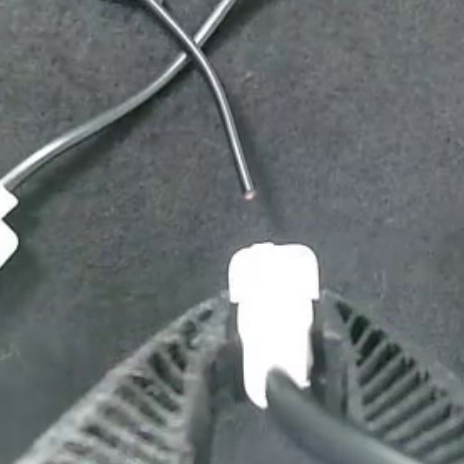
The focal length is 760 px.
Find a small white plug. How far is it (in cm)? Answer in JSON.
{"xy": [276, 292], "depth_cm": 12.7}
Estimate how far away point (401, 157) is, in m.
0.22
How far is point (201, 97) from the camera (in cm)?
22.5
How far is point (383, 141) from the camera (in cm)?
22.3
